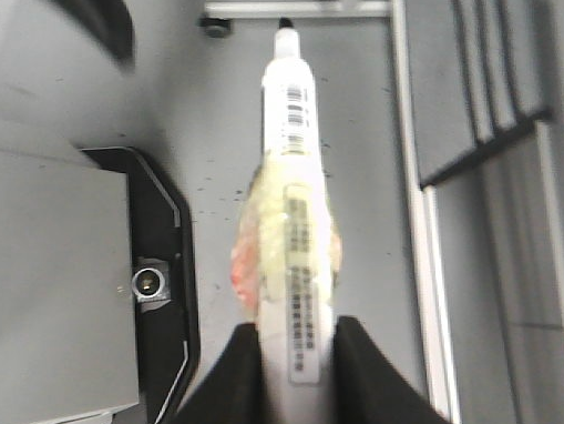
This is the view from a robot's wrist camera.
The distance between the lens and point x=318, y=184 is 12.1 cm.
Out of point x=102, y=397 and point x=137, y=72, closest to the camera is point x=102, y=397.
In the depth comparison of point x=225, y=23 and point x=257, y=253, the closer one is point x=257, y=253.
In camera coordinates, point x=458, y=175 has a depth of 58.5 cm.
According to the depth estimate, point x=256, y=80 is 114.8 cm from the camera.
